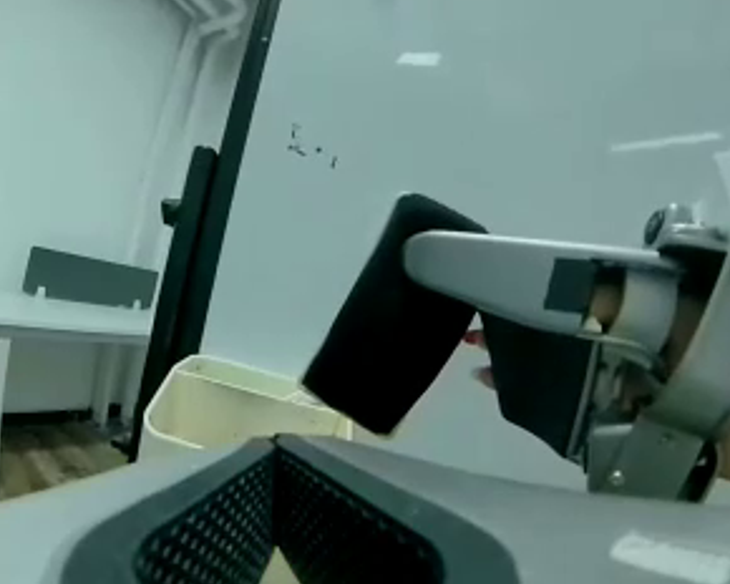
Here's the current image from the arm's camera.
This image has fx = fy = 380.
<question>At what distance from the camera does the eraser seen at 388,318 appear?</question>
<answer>18.2 cm</answer>
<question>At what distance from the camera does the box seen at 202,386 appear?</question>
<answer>23.4 cm</answer>
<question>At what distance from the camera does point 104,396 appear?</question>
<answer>193.0 cm</answer>
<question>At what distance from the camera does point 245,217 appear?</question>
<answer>28.7 cm</answer>
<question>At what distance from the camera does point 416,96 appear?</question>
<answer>30.9 cm</answer>
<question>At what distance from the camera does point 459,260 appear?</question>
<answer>15.6 cm</answer>
